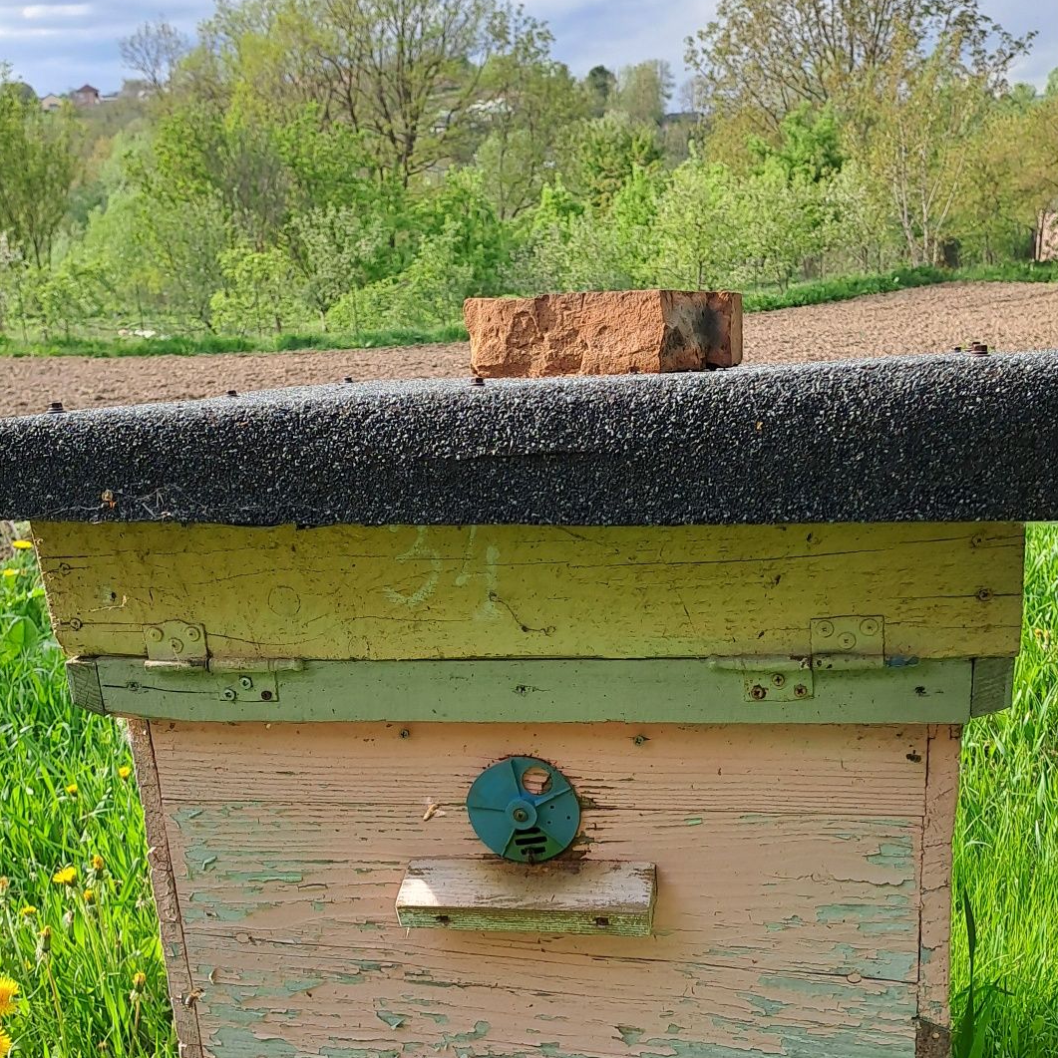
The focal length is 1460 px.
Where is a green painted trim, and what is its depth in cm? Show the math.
Location: (525, 695)
Endpoints: (70, 687), (987, 703)
Size in the image = √((987 − 70)² + (703 − 687)²) = 917 px
Actual size ≈ 57.6 cm
Depth = focal length × actual size / size in the image = 1460 × 57.6 / 917 = 91.7 cm
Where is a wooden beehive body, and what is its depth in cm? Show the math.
Location: (668, 771)
Endpoints: (78, 691), (947, 835)
Size in the image = √((947 − 78)² + (835 − 691)²) = 881 px
Actual size ≈ 57.3 cm
Depth = focal length × actual size / size in the image = 1460 × 57.3 / 881 = 95.0 cm
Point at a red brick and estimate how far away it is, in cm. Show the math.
Location: (602, 332)
Endpoints: (471, 338), (738, 326)
Size in the image = √((738 − 471)² + (338 − 326)²) = 267 px
Actual size ≈ 17.8 cm
Depth = focal length × actual size / size in the image = 1460 × 17.8 / 267 = 97.3 cm
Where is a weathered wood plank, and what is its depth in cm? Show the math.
Location: (530, 587)
Endpoints: (52, 587), (1017, 587)
Size in the image = 1017 − 52 = 965 px
Actual size ≈ 58.7 cm
Depth = focal length × actual size / size in the image = 1460 × 58.7 / 965 = 88.8 cm
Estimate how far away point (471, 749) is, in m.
0.959
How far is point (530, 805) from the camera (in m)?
0.950
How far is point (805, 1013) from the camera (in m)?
0.968
